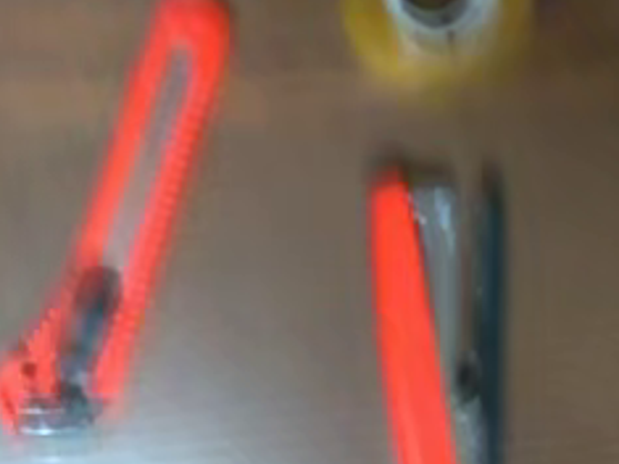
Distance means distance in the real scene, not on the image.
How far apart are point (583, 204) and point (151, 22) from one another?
149 millimetres

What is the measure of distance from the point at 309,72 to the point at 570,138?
0.09 m

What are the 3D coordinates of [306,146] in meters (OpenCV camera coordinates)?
(-0.002, -0.027, 0.275)

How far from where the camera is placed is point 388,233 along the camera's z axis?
262 mm

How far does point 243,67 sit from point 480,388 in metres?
0.13

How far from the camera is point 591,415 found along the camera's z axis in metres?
0.28

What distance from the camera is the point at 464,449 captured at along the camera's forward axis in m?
0.28

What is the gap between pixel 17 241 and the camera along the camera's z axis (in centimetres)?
26.7

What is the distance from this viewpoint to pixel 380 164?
0.28m

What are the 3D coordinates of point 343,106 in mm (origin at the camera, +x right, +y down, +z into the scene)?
(10, -39, 276)

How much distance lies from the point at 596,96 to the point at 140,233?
0.15 metres

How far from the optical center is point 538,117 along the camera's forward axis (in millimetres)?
282

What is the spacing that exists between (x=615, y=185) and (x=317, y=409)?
119 mm

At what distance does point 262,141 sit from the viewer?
0.27 meters

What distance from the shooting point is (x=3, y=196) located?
266 mm

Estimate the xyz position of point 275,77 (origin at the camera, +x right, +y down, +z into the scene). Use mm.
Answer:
(-12, -49, 274)

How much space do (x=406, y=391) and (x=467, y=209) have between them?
0.06 meters

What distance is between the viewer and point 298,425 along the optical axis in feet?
0.90
